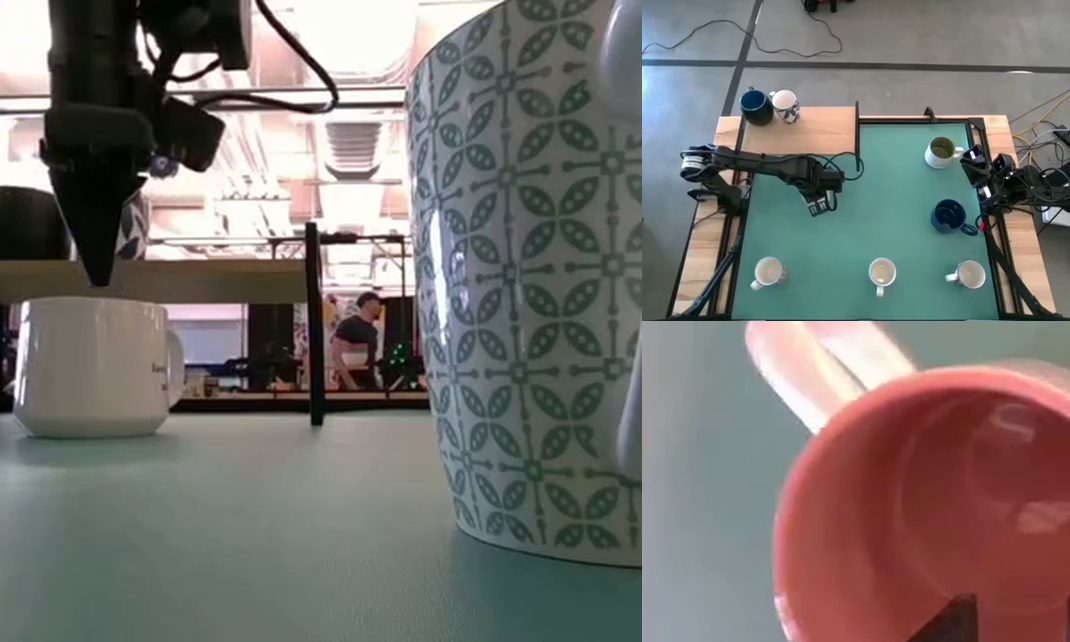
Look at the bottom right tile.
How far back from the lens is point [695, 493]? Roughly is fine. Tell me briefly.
About 10 inches from the camera.

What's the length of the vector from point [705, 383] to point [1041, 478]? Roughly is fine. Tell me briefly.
Approximately 5 inches.

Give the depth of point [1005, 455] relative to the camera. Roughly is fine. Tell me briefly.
Depth: 7 inches.

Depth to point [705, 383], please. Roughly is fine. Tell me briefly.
The depth is 9 inches.

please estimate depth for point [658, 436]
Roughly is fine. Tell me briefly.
That's 10 inches.

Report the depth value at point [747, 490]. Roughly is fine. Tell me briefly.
The camera is 9 inches from point [747, 490].

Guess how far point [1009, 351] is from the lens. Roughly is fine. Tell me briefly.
Maybe 7 inches.

